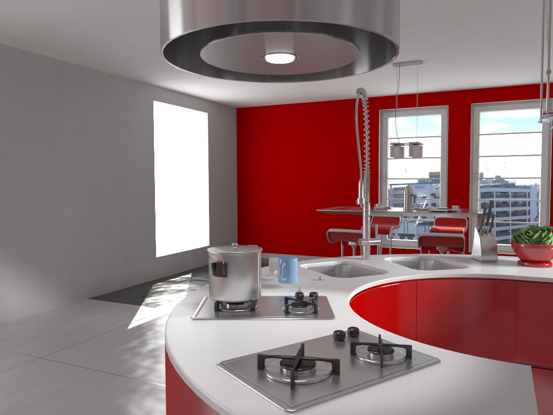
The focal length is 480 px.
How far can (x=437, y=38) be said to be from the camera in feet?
14.2

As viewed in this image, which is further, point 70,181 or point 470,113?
point 470,113

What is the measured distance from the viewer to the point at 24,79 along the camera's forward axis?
15.3ft

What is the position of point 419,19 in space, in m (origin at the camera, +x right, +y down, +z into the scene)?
(1.15, -1.50, 3.83)

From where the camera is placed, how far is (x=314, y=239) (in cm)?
785

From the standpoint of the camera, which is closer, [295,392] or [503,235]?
[295,392]

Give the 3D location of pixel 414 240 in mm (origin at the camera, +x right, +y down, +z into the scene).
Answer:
(2099, 497, 7285)

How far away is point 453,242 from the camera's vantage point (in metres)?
4.21

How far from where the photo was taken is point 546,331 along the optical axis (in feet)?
7.04

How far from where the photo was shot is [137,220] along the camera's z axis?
242 inches

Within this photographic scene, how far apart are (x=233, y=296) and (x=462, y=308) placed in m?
1.24

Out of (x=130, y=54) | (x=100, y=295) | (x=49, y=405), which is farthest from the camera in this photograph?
(x=100, y=295)

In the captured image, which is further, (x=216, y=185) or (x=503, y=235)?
(x=216, y=185)

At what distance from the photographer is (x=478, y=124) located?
681 cm

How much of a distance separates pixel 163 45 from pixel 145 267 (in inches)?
213

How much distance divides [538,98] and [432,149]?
1.51m

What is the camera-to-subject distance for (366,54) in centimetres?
149

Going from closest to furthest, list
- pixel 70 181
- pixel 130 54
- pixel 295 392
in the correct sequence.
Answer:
pixel 295 392, pixel 130 54, pixel 70 181

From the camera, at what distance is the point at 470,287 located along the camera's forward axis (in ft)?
7.35

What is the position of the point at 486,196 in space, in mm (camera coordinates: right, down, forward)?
(2998, -158, 6826)

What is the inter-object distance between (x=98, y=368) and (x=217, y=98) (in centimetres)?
492

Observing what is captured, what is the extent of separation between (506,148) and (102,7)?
553cm

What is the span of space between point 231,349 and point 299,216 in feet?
22.1
